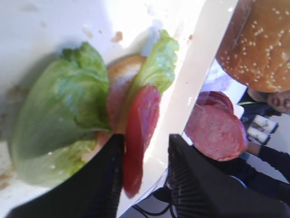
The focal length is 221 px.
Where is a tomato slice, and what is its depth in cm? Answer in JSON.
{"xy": [139, 137], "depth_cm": 11.1}
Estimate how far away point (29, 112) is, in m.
0.094
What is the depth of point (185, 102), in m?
0.227
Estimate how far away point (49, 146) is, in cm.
10.6
